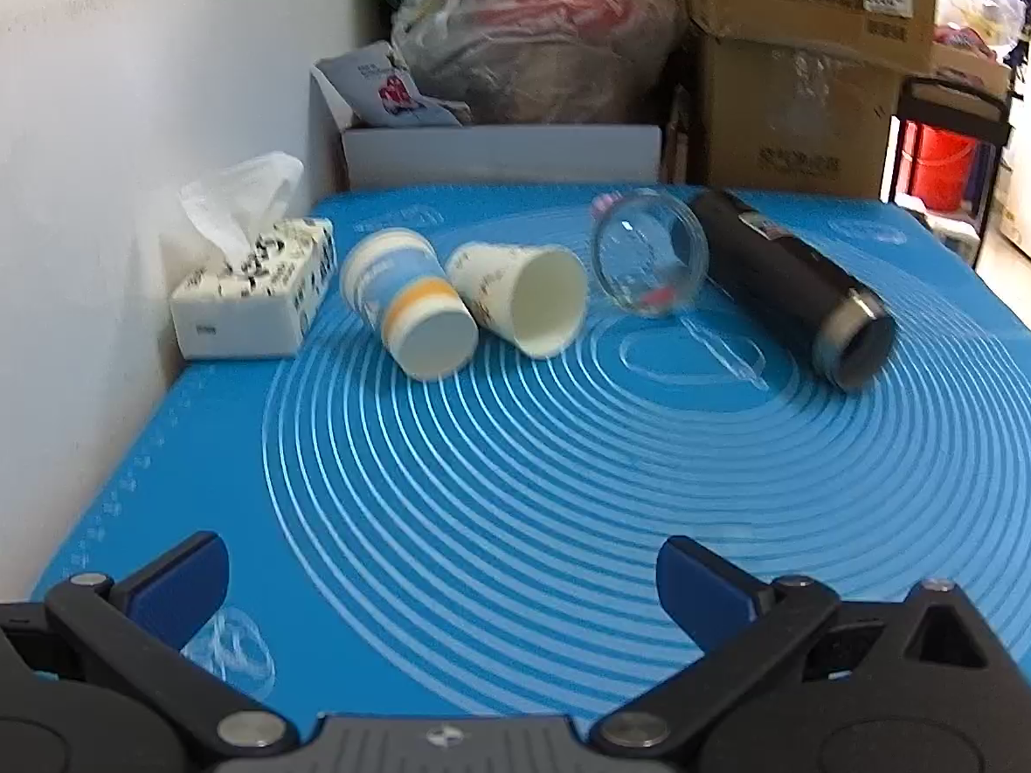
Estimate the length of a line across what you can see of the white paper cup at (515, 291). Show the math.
Real size: about 6.3 cm
Endpoints: (513, 346), (517, 245)
Size in the image = sqrt((517 - 513)^2 + (346 - 245)^2) = 101 px
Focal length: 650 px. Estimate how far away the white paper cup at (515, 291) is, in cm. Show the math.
Depth = focal length * real size / size in the image = 650 * 6.3 / 101 = 40.5 cm
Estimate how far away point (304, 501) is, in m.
0.326
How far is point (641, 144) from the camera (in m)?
0.654
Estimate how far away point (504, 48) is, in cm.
68.0
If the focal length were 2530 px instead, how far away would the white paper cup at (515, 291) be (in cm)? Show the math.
Depth = focal length * real size / size in the image = 2530 * 6.3 / 101 = 157.8 cm
